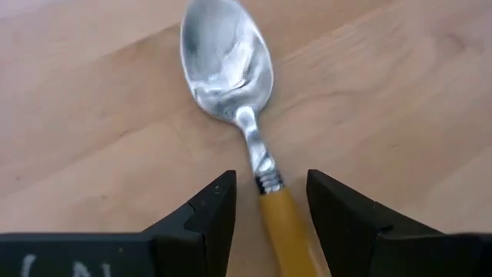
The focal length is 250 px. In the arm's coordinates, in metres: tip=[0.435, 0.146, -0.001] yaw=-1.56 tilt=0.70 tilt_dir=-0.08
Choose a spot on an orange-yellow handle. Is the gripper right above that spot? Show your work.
Orange-yellow handle: pixel (284, 224)
Where the gripper would land: (271, 184)
Error right in the picture ≈ 0.005 m
Error up in the picture ≈ -0.016 m
Picture right, in the arm's axes = (cos(yaw), sin(yaw)) = (cos(-1.56), sin(-1.56)) = (0.011, -1.000)
Picture up, in the arm's axes = (-sin(yaw), cos(yaw)) = (1.000, 0.011)
Move = error right · picture right + error up · picture up = 0.005 · (0.011, -1.000) + (-0.016) · (1.000, 0.011) = (-0.016, -0.005) m
Goal = tip + move = (0.435, 0.146) + (-0.016, -0.005) = (0.419, 0.141) m
Length of the move = √((-0.016)² + (-0.005)²) = 0.017 m
Lined up (within 0.02 m)? 0.017 < 0.02, so yes
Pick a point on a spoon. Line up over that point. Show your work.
Spoon: pixel (234, 73)
Where the gripper would land: (271, 184)
Error right in the picture ≈ -0.016 m
Error up in the picture ≈ 0.051 m
Picture right, in the arm's axes = (cos(yaw), sin(yaw)) = (cos(-1.56), sin(-1.56)) = (0.011, -1.000)
Picture up, in the arm's axes = (-sin(yaw), cos(yaw)) = (1.000, 0.011)
Move = error right · picture right + error up · picture up = -0.016 · (0.011, -1.000) + 0.051 · (1.000, 0.011) = (0.051, 0.017) m
Goal = tip + move = (0.435, 0.146) + (0.051, 0.017) = (0.486, 0.163) m
Length of the move = √(0.051² + 0.017²) = 0.054 m
Already lined up (within 0.02 m)? 0.054 ≥ 0.02, so no
